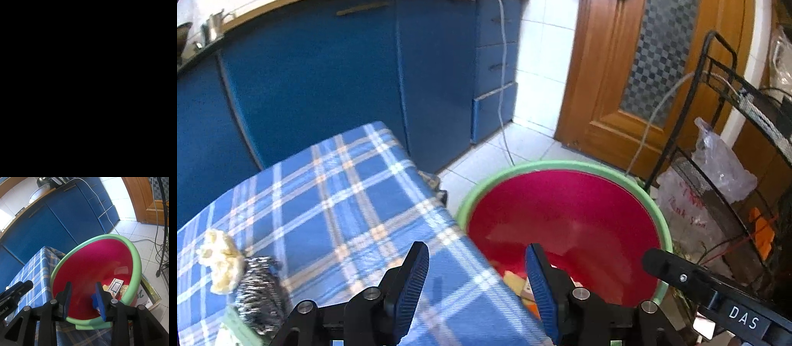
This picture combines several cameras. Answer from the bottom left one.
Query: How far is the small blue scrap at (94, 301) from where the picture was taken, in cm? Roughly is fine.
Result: about 35 centimeters
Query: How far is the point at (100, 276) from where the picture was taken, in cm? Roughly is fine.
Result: about 39 centimeters
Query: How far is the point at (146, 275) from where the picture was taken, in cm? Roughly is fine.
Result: about 59 centimeters
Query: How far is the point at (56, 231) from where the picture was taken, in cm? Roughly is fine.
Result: about 72 centimeters
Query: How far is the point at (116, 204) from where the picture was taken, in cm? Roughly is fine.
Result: about 101 centimeters
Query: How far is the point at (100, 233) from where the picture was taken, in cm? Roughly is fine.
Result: about 105 centimeters
